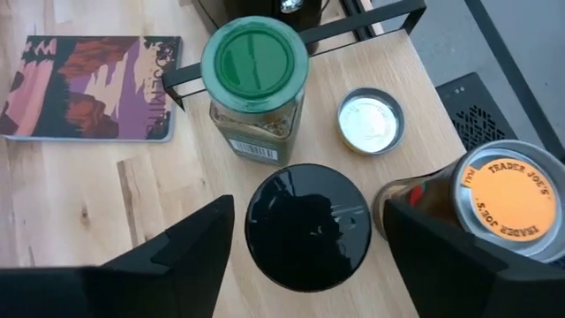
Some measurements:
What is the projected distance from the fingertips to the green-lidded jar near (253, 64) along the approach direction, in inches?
Approximately 1.1 in.
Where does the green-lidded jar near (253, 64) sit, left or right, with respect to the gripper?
I'd say left.
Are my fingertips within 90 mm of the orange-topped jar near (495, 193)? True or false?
True
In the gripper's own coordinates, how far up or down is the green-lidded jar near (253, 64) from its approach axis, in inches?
Go 2.0 in up.
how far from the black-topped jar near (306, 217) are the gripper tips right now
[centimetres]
0.8 cm from the fingertips.
